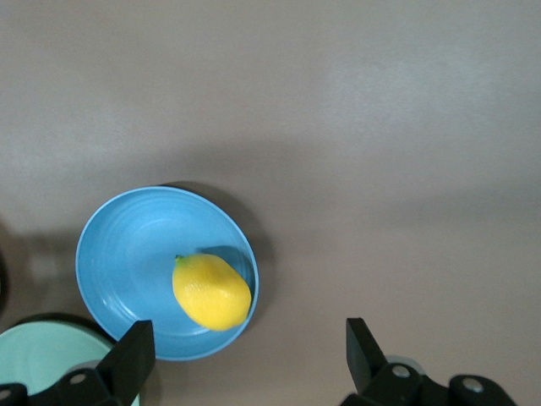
Work out how far left or right the lemon is from the claw.
4.4 cm to the left.
Lateral shift needed to align the end effector with the blue plate seen at <132, 238>?
13.9 cm to the left.
what is distance of the blue plate seen at <132, 238> to the camera
35.3 cm.
